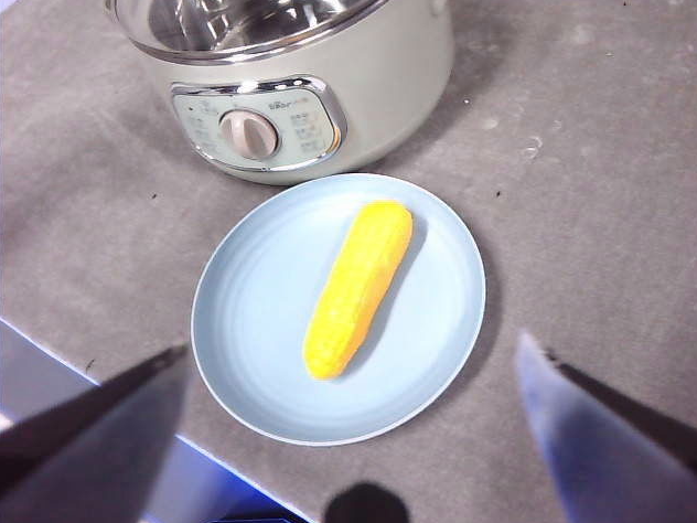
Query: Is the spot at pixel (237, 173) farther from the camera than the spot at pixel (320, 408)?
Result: yes
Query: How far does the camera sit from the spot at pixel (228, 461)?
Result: 31.3 centimetres
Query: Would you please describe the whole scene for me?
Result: A light blue plate holding a yellow, corn-like item sits on a grey surface. Behind it is a pale electric cooking pot with a dial on its front panel. Blurry gripper fingers show at the lower left and right edges.
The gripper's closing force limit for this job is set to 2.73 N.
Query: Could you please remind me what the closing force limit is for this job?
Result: 2.73 N
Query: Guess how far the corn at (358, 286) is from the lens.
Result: 31.4 centimetres
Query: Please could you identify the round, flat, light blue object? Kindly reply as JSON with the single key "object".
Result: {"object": "plate"}
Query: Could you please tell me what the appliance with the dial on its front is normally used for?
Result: Cooking or heating food
